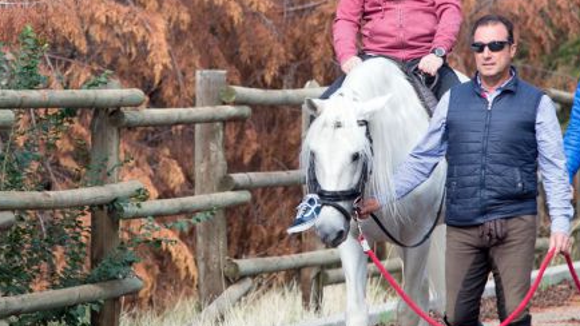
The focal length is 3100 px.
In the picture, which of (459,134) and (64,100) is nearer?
(459,134)

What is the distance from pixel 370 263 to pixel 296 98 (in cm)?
246

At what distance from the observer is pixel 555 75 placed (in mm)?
35063

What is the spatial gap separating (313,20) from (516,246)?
13.5 metres

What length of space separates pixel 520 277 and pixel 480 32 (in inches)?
45.3

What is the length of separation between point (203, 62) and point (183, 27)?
1.43m

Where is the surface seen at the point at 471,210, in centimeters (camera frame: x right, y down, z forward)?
(81, 21, 1380)

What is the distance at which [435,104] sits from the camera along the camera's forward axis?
15929 millimetres

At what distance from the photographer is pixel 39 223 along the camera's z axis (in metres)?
19.1

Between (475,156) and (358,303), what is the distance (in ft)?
4.22

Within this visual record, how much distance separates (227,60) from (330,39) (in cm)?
140

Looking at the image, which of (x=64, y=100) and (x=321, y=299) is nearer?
(x=64, y=100)

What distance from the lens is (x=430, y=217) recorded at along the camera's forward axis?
1583 cm

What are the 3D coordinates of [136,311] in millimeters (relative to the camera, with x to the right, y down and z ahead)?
(-1095, 1066, 22194)

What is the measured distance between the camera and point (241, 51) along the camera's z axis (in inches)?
1085

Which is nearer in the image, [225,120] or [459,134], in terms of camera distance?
[459,134]

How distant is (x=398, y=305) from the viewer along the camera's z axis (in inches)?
619

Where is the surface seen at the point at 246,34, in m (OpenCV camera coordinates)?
(-0.38, -1.14, 27.45)

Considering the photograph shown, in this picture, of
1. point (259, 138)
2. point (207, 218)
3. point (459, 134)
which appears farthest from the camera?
point (259, 138)

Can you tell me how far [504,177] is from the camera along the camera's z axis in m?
13.7

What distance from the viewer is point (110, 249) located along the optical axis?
18.2m

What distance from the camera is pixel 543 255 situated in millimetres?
29528

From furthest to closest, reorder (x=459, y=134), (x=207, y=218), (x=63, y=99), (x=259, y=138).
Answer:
1. (x=259, y=138)
2. (x=207, y=218)
3. (x=63, y=99)
4. (x=459, y=134)
